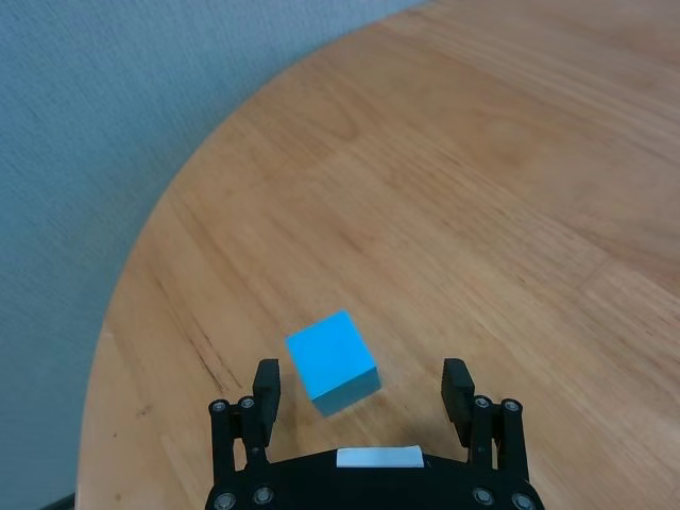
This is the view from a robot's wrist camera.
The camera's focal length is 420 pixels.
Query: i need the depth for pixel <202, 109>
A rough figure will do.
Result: 369 millimeters
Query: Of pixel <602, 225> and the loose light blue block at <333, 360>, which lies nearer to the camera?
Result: The loose light blue block at <333, 360>
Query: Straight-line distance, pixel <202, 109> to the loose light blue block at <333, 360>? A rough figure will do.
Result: 288 millimeters
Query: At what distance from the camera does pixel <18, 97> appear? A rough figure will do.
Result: 305 millimeters
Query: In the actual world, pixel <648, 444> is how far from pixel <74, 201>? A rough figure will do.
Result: 446 millimeters
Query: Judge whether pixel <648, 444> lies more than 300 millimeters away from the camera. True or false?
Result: False
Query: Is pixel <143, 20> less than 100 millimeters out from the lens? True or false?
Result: False
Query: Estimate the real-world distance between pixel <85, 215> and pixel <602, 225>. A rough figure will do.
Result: 426 millimeters
